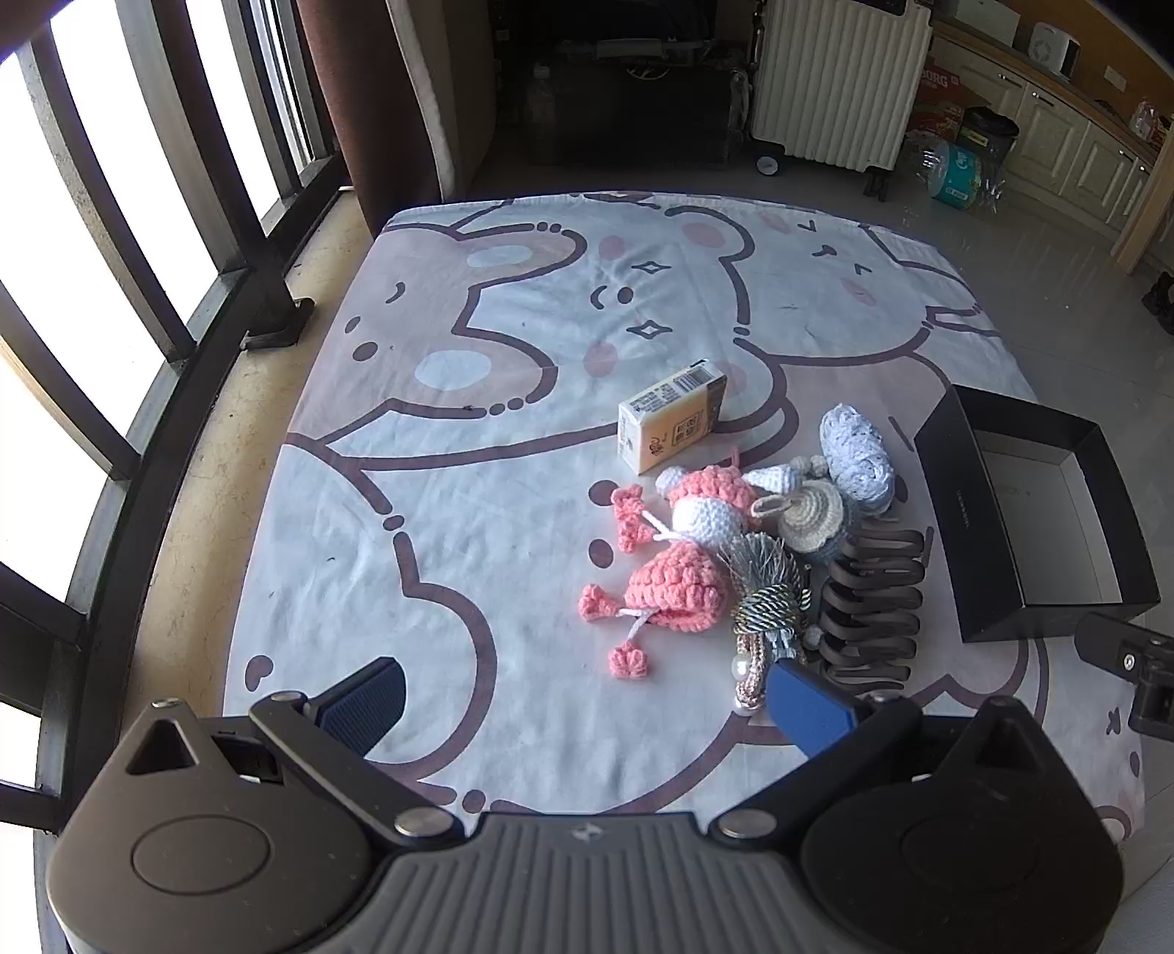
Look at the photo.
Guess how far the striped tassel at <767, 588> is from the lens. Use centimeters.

The estimated depth of the striped tassel at <767, 588> from the camera is 29.0 cm.

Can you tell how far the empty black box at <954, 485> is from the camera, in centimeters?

Looking through the camera, the empty black box at <954, 485> is about 32.4 cm away.

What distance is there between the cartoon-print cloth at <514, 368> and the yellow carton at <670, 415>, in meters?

The distance separating the cartoon-print cloth at <514, 368> and the yellow carton at <670, 415> is roughly 0.148 m.

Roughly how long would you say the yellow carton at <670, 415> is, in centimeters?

At full length, the yellow carton at <670, 415> measures close to 8.3 cm.

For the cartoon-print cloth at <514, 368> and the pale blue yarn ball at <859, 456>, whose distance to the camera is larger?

Of the cartoon-print cloth at <514, 368> and the pale blue yarn ball at <859, 456>, the one farther from the camera is the cartoon-print cloth.

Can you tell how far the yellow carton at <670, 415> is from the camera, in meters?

The yellow carton at <670, 415> lies at roughly 0.329 m from the camera.

